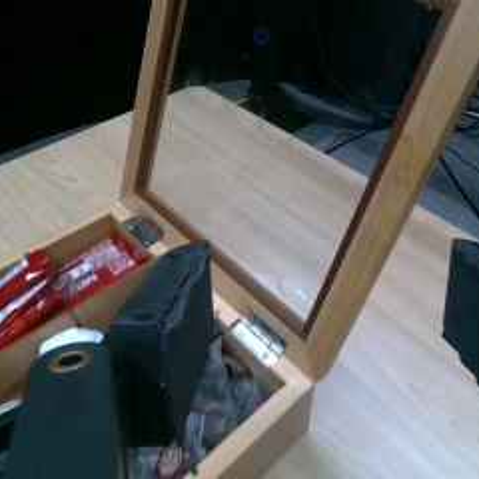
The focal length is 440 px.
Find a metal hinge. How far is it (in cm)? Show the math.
Position in the image: (266, 344)
Edge pixels: (238, 319), (278, 355)
Size in the image = sqrt((278 - 238)**2 + (355 - 319)**2) = 54 px
Real size ~ 3.6 cm
Depth = focal length * real size / size in the image = 440 * 3.6 / 54 = 29.3 cm
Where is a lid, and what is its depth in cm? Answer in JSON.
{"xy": [300, 218], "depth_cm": 26.7}
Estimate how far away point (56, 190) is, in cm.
47.9
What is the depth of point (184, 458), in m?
0.235
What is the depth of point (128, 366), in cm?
6.9
